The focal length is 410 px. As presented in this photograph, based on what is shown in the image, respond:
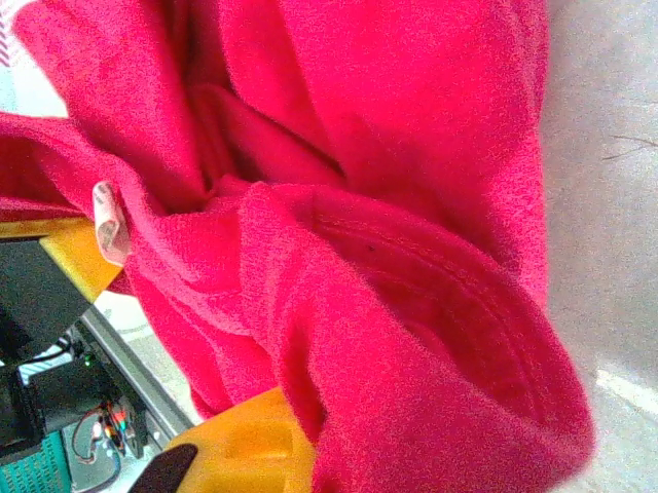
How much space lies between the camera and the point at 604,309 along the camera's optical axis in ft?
0.317

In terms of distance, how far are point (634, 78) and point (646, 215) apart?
29mm

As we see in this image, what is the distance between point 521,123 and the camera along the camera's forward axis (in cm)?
8.6

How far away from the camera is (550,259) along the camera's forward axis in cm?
10.3

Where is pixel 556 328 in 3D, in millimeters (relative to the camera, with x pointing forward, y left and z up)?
(105, -61, -21)

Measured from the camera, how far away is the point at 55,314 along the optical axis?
181 millimetres

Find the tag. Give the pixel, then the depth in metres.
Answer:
[109,220], 0.122 metres

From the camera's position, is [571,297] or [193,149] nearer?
[571,297]

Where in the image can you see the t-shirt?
(411, 205)

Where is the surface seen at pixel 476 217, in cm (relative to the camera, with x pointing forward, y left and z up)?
(9.6, -3.6, 0.7)

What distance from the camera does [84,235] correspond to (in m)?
0.176

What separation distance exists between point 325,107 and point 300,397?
72mm

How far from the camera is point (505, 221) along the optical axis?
0.306ft

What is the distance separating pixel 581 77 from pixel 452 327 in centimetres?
6.4

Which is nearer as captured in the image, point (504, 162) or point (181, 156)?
point (504, 162)

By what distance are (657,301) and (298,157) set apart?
96mm

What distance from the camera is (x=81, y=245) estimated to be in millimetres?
175

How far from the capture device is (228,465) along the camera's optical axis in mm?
59

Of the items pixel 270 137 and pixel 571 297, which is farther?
pixel 270 137
